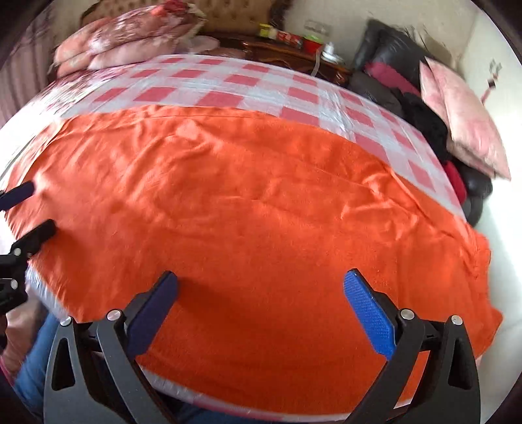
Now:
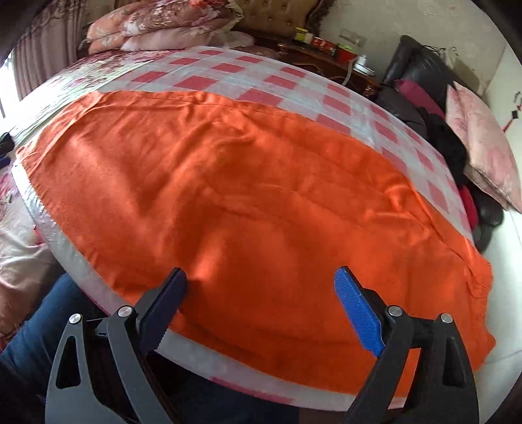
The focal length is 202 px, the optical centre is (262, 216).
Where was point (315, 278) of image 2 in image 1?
[289, 295]
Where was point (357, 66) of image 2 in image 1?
[325, 55]
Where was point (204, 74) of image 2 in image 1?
[163, 84]
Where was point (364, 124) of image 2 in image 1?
[334, 111]
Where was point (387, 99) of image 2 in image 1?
[358, 84]
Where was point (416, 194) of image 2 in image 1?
[397, 179]
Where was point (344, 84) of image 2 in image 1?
[313, 74]
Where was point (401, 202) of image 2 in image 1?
[382, 190]
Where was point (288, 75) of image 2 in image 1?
[251, 72]
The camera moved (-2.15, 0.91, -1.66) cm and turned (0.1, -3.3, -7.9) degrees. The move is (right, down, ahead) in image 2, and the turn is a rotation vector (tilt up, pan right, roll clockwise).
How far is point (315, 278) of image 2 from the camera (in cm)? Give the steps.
Match in image 1: (289, 295)
Lens distortion: too large to triangulate
Depth ≈ 13.7 cm
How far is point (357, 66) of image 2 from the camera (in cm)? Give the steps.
Match in image 1: (325, 55)
Lens distortion: too large to triangulate
Depth ≈ 80.6 cm
